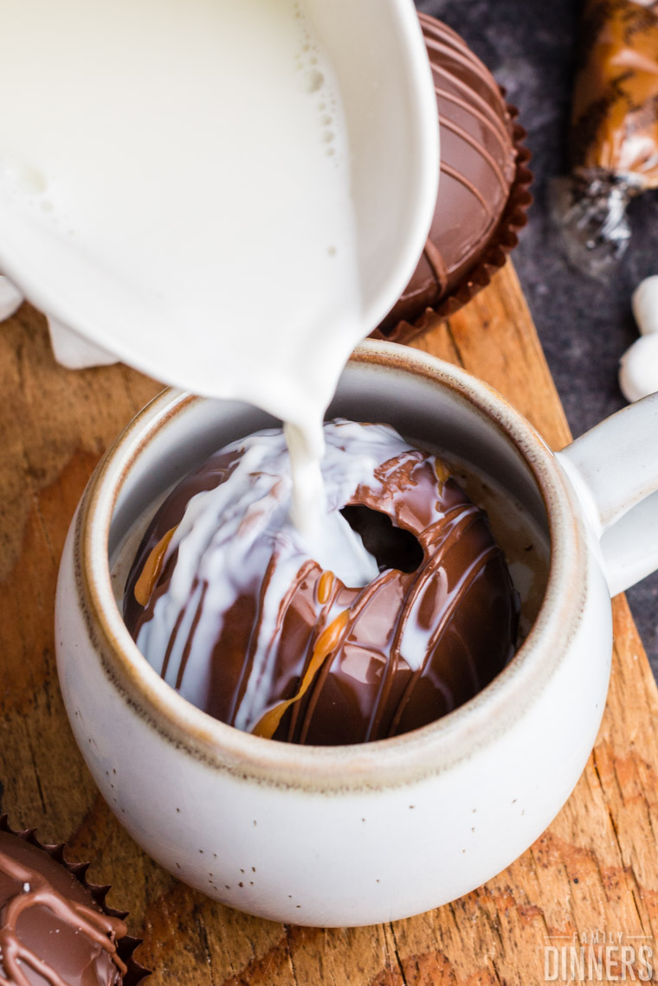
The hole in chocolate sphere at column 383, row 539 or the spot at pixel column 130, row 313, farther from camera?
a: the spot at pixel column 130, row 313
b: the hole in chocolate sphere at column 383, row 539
b: the hole in chocolate sphere at column 383, row 539

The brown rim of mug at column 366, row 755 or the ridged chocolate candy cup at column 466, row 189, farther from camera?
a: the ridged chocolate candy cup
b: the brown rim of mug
a: the ridged chocolate candy cup

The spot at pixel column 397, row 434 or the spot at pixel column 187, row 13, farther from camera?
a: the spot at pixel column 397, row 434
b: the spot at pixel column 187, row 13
a: the spot at pixel column 397, row 434

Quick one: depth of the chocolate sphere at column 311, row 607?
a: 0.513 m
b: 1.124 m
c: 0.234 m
c: 0.234 m

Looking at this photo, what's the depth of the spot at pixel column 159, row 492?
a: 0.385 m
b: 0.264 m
b: 0.264 m

